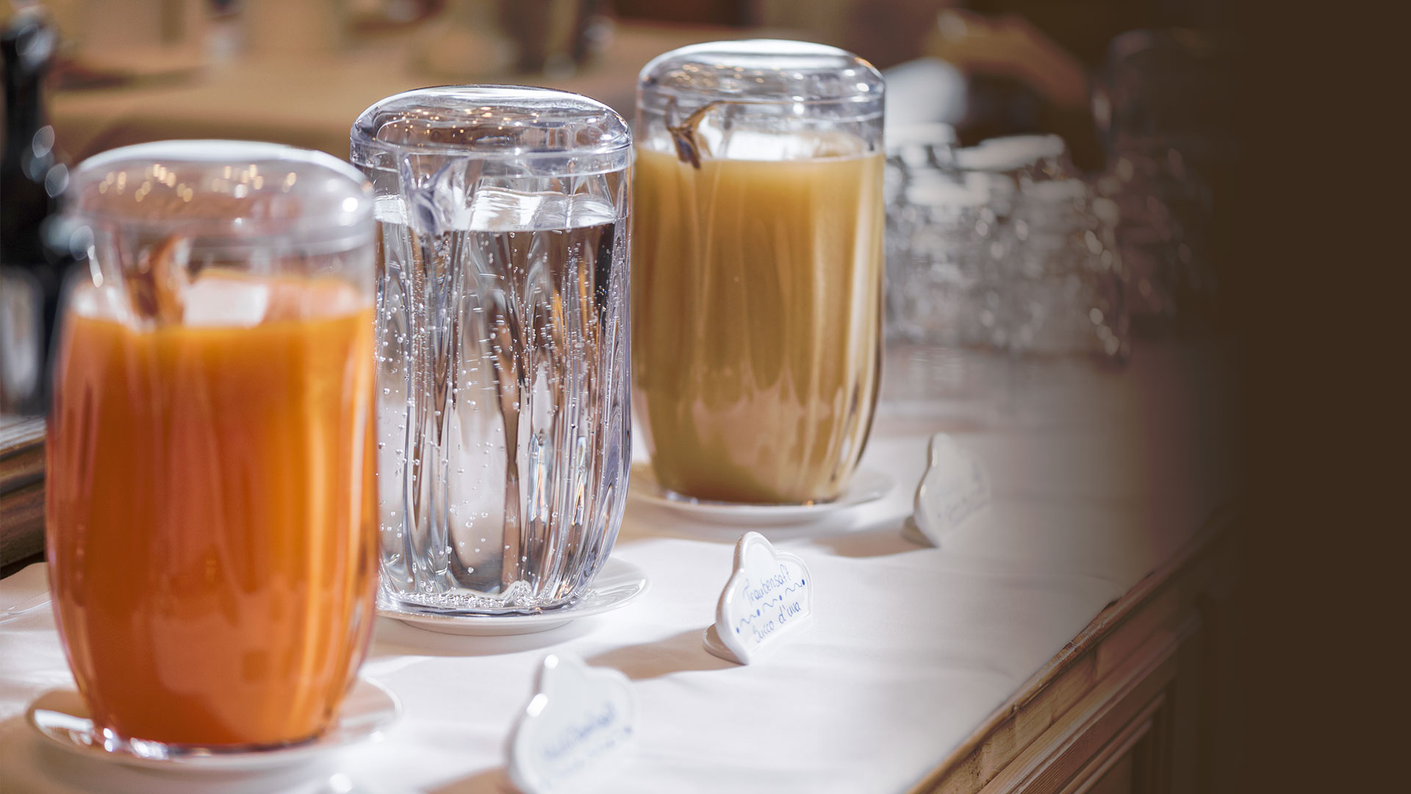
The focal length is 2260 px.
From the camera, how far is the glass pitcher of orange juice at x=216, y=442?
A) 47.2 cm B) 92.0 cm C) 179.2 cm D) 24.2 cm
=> B) 92.0 cm
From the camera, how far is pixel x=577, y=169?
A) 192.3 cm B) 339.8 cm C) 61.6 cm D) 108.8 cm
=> D) 108.8 cm
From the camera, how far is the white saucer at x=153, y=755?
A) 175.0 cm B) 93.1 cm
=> B) 93.1 cm
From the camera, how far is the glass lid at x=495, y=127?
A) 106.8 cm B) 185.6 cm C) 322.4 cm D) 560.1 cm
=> A) 106.8 cm
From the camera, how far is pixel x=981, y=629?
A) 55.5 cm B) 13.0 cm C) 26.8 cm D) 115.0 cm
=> D) 115.0 cm
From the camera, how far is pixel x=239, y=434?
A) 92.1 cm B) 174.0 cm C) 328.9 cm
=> A) 92.1 cm
